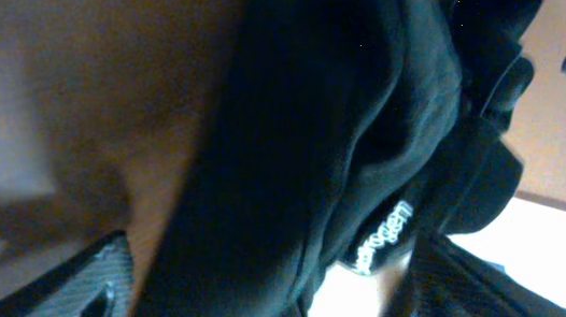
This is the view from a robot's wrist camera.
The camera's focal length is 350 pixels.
State the distance between the gripper fingertips and the black fabric located at [336, 116]. No need to be exact.
=> approximately 0.06 m
